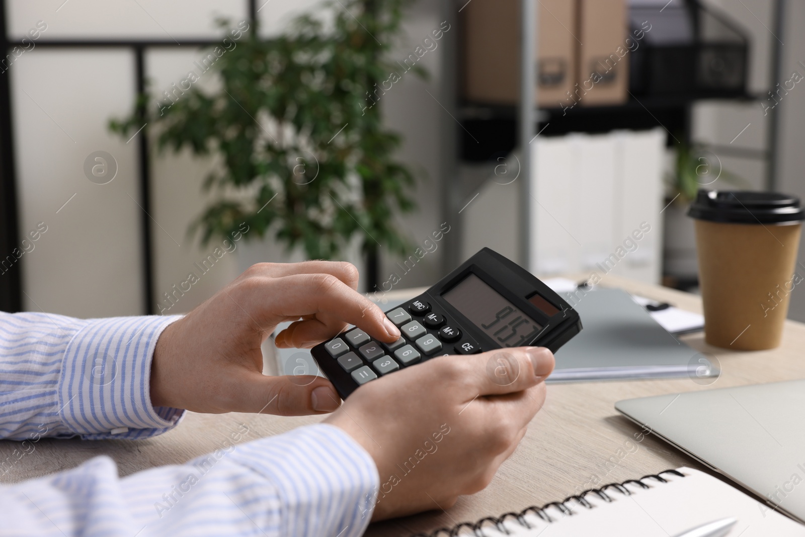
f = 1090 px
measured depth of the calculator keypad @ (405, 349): 0.550 meters
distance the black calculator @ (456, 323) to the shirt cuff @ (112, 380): 0.184 meters
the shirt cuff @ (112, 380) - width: 0.068 meters
